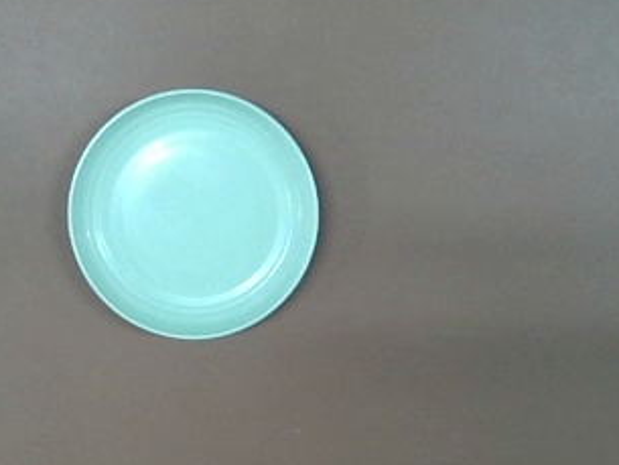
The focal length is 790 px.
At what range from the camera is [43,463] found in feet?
2.15

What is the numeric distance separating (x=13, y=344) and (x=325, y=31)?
365 millimetres

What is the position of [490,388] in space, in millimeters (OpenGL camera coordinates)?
(150, -132, -686)

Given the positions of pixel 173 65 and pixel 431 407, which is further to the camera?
pixel 431 407

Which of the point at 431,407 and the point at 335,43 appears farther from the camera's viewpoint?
the point at 431,407

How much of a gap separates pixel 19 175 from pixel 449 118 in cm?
35.1

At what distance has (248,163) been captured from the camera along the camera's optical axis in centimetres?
63.6

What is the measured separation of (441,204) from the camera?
66.2cm

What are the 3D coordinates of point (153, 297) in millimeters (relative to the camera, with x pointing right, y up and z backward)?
(-129, -54, -638)

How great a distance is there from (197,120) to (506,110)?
245 mm

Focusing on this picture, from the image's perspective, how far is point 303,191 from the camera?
0.63 m

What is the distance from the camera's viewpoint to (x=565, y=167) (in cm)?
66.9

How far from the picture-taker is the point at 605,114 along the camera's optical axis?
0.67 m

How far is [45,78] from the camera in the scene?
2.023 ft

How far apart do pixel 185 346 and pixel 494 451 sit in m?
0.28

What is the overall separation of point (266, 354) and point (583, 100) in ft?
1.06

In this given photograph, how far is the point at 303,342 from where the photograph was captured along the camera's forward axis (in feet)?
2.18

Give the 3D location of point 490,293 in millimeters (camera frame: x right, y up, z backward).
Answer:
(146, -51, -675)

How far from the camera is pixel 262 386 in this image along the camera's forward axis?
66.6 cm

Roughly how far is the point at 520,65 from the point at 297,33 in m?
0.18

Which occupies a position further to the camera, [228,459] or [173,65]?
[228,459]
